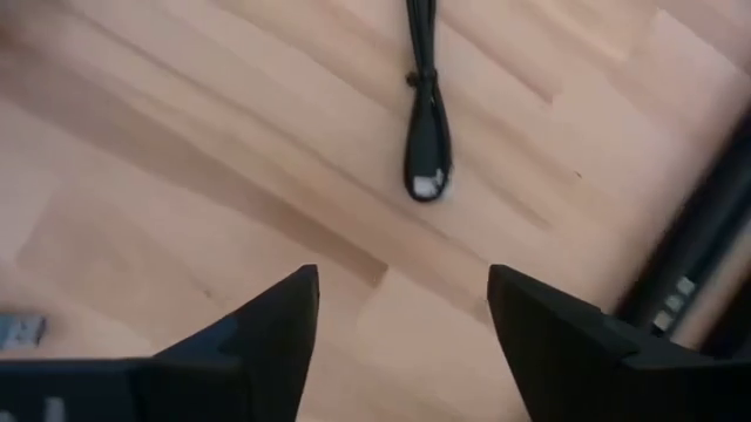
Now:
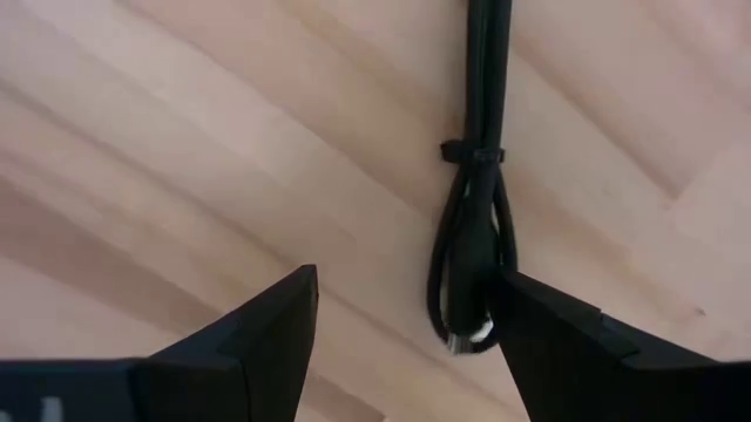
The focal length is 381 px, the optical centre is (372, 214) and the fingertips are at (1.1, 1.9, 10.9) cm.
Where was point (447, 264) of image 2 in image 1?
[411, 146]
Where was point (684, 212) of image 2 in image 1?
[556, 111]
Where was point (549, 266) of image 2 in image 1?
[478, 145]
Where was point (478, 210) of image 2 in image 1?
[423, 109]
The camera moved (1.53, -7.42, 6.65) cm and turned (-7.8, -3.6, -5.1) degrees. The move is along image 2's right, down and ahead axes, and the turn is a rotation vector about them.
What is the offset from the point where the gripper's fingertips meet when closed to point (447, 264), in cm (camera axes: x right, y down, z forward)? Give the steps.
Match in image 1: (411, 146)
Lens distortion: small
With the camera's turn undone = (411, 146) rotated by (7.8, 3.6, 5.1) degrees = (446, 95)
Disparity in y = 95 - 264 = -169 px
Pixels from centre = 95 - 214 = -119 px
Depth = (focal length × move down - pixels from centre × move ahead) / disparity = (381 × (-7.42) - (-119) × 6.65) / (-169) = (-2827.02 - (-791.35)) / (-169) = -2035.67 / (-169) = 12.0 cm
Right of the camera = (x - centre x) × depth / focal length = (447 - 372) × 12.0 / 381 = 2.4 cm
Down from the camera = (y - centre y) × depth / focal length = (264 - 214) × 12.0 / 381 = 1.6 cm
Offset = (right, down, depth) - fingertips = (2.4, 1.6, 12.0) - (1.1, 1.9, 10.9) = (1.3, -0.3, 1.1) cm
Would the fingertips close on that exact spot? maybe
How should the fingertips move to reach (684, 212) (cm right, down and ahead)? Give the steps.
Match in image 1: (556, 111)
Lens distortion: small
With the camera's turn undone = (556, 111) rotated by (7.8, 3.6, 5.1) degrees = (608, 68)
Disparity in y = 68 - 212 = -144 px
Pixels from centre = 68 - 214 = -146 px
Depth = (focal length × move down - pixels from centre × move ahead) / disparity = (381 × (-7.42) - (-146) × 6.65) / (-144) = (-2827.02 - (-970.9)) / (-144) = -1856.12 / (-144) = 12.9 cm
Right of the camera = (x - centre x) × depth / focal length = (684 - 372) × 12.9 / 381 = 10.6 cm
Down from the camera = (y - centre y) × depth / focal length = (212 - 214) × 12.9 / 381 = -0.1 cm
Offset = (right, down, depth) - fingertips = (10.6, -0.1, 12.9) - (1.1, 1.9, 10.9) = (9.5, -2.0, 2.0) cm
Would the fingertips close on that exact spot? no
